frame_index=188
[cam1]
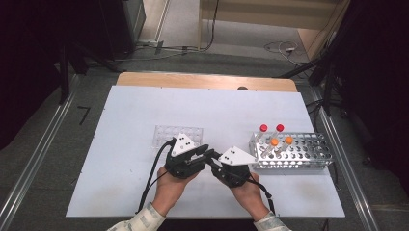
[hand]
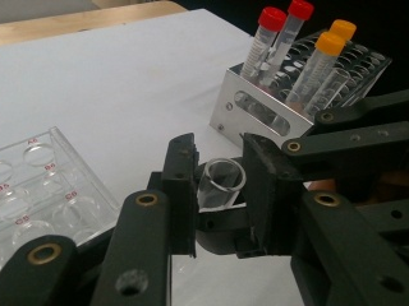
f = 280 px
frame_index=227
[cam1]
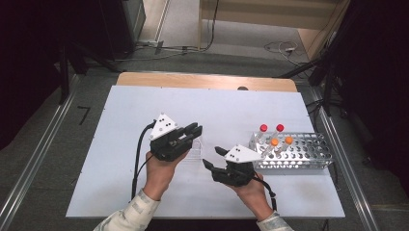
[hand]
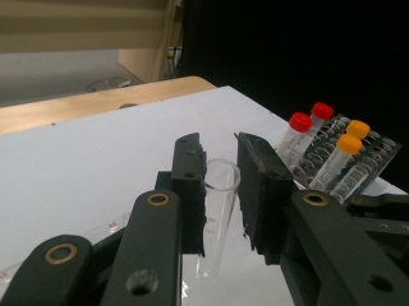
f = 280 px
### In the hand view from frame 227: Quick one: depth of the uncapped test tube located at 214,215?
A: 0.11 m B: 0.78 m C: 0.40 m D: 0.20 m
A: 0.11 m

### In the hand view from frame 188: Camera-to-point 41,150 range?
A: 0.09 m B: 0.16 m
B: 0.16 m

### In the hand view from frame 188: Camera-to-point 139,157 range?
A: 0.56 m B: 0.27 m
B: 0.27 m

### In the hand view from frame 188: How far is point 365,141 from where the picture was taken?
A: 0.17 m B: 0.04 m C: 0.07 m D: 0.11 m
D: 0.11 m

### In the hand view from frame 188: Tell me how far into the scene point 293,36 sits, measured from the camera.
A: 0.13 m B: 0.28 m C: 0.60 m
B: 0.28 m

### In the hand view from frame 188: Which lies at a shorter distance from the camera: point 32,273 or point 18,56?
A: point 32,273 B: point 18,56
A: point 32,273

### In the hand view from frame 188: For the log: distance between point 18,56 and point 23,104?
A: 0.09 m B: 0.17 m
A: 0.09 m

